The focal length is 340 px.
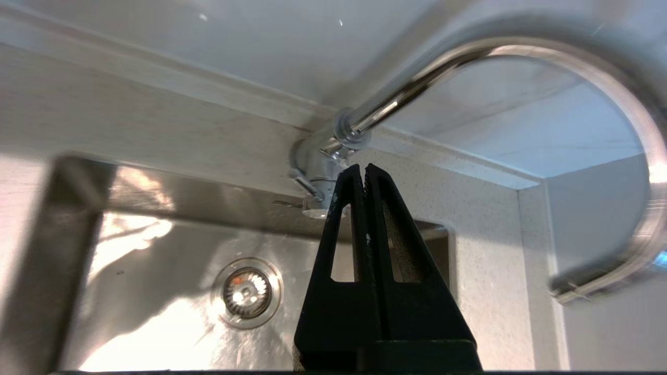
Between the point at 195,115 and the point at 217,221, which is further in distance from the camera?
the point at 217,221

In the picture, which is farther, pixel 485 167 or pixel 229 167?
pixel 485 167

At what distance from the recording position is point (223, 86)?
37.6cm

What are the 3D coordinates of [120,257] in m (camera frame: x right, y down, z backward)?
(-0.325, 0.099, -0.508)

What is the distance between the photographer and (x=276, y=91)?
386 millimetres

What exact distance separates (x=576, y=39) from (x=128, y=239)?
580 mm

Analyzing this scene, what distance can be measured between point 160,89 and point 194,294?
1.067 feet

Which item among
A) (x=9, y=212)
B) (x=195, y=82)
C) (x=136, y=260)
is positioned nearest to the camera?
(x=9, y=212)

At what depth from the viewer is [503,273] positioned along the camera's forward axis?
0.574 meters

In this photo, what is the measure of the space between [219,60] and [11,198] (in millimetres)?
221

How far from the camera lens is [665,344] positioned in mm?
395

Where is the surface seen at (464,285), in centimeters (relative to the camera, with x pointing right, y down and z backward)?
(20.6, 14.7, -53.0)

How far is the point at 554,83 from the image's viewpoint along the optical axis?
0.330 metres

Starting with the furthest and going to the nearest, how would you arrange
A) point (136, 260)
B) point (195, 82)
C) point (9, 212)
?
point (136, 260)
point (195, 82)
point (9, 212)

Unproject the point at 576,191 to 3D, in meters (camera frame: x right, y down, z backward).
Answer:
(0.363, -0.001, -0.498)

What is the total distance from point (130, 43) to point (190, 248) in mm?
334

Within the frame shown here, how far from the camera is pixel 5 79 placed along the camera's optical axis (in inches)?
12.18

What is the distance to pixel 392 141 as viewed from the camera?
0.488 m

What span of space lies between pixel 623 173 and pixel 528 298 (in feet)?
0.759

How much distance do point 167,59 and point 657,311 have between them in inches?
24.72

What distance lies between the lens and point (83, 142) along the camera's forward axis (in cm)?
33.1

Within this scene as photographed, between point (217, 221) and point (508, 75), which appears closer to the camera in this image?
point (508, 75)

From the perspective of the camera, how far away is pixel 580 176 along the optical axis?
49.5 centimetres
